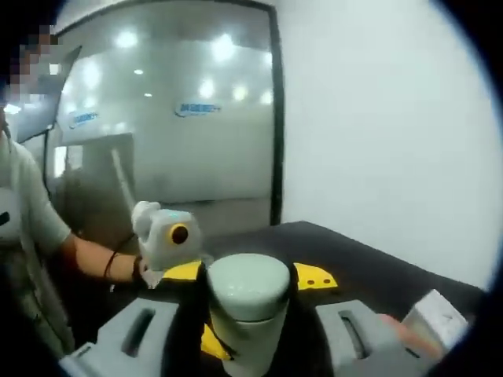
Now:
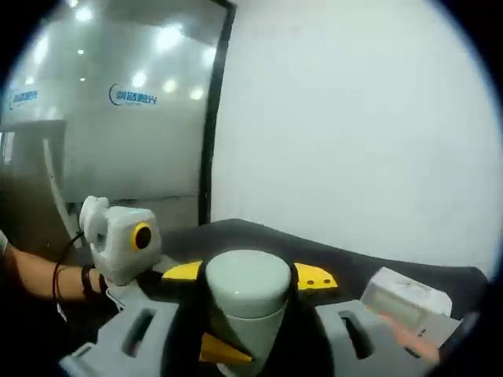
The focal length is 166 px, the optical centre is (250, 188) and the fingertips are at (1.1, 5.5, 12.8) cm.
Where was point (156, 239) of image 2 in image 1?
[195, 236]
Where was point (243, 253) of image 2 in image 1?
[243, 257]
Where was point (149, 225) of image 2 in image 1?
[186, 225]
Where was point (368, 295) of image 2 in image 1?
[406, 323]
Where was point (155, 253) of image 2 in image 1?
[193, 248]
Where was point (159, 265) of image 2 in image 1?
[196, 258]
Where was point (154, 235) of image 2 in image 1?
[192, 233]
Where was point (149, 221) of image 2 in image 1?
[187, 222]
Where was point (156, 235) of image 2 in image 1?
[194, 233]
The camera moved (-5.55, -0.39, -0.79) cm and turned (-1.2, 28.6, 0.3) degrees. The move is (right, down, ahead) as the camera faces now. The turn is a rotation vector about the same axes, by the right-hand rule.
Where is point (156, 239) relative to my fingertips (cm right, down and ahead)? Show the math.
Match in image 1: (195, 236)
Lens distortion: too large to triangulate
Estimated depth: about 14.3 cm
Right of the camera: about -9.5 cm
Down from the camera: about 5.2 cm
From the fingertips = (right, down, depth) - fingertips = (-9.5, 5.2, 14.3) - (1.1, 5.5, 12.8) = (-10.6, -0.3, 1.5) cm
Would closing now pinch that exact spot? no
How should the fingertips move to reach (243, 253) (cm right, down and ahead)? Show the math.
Match in image 1: (243, 257)
Lens distortion: small
With the camera's turn undone = (243, 257) rotated by (1.2, -28.6, -0.3) degrees = (151, 264)
Parallax in x = 151 - 243 = -92 px
Pixels from centre = 151 - 250 = -99 px
Depth = (focal length * move right - pixels from centre * move ahead) / parallax = (166 * (-5.55) - (-99) * (-0.79)) / (-92) = (-921.3 - 78.21) / (-92) = -999.51 / (-92) = 10.9 cm
Right of the camera: about -0.5 cm
Down from the camera: about 4.6 cm
From the fingertips = (right, down, depth) - fingertips = (-0.5, 4.6, 10.9) - (1.1, 5.5, 12.8) = (-1.6, -0.9, -1.9) cm
Would closing now pinch that exact spot? yes
